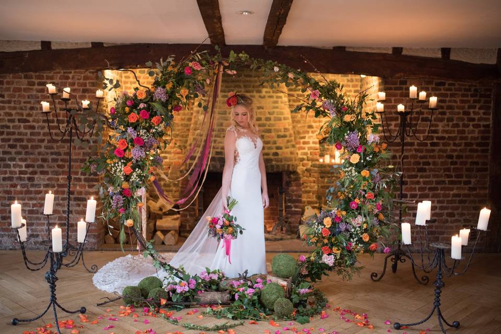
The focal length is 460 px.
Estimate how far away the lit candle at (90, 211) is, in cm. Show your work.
Edge pixels: (92, 197), (89, 223)
Actual size: about 23.9 cm
Size in pixels = sqrt((92 - 89)^2 + (223 - 197)^2) = 26 px
Depth = focal length * actual size / size in pixels = 460 * 23.9 / 26 = 422.8 cm
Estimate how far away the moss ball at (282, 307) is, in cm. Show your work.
Edge pixels: (283, 297), (283, 318)
Actual size: about 17.6 cm
Size in pixels = 318 - 297 = 21 px
Depth = focal length * actual size / size in pixels = 460 * 17.6 / 21 = 385.5 cm
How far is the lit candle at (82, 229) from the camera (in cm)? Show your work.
Edge pixels: (81, 219), (81, 243)
Actual size: about 22.4 cm
Size in pixels = 243 - 219 = 24 px
Depth = focal length * actual size / size in pixels = 460 * 22.4 / 24 = 429.3 cm
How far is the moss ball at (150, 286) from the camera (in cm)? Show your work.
Edge pixels: (141, 295), (162, 281)
Actual size: about 22.3 cm
Size in pixels = sqrt((162 - 141)^2 + (295 - 281)^2) = 25 px
Depth = focal length * actual size / size in pixels = 460 * 22.3 / 25 = 410.3 cm
